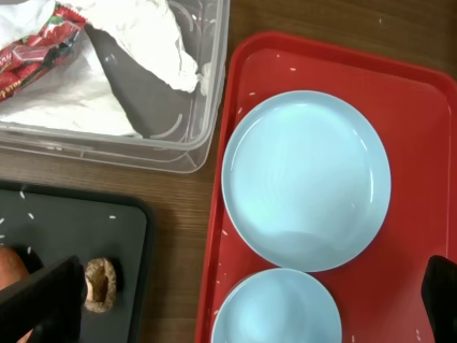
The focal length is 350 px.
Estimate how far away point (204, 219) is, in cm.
34.8
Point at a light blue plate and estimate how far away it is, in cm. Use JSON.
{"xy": [307, 183], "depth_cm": 37.3}
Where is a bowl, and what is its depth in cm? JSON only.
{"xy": [279, 309], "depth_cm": 34.2}
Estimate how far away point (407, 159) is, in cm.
41.1
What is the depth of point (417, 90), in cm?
42.8
